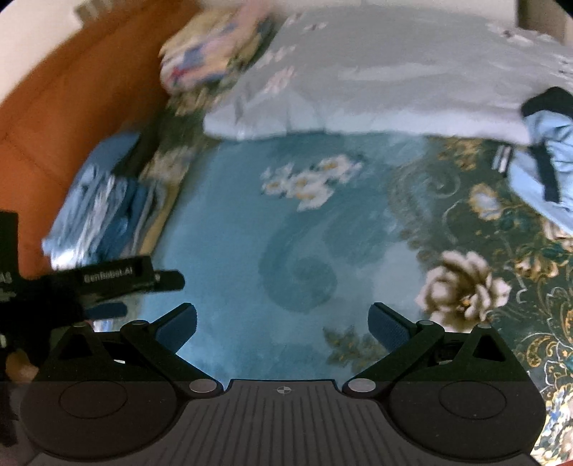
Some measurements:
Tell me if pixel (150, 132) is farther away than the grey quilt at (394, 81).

Yep.

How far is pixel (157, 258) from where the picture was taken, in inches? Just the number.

24.3

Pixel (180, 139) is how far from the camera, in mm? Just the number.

851

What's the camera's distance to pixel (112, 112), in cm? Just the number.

84.4

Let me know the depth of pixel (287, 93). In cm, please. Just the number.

59.9

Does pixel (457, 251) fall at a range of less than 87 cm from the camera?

Yep.

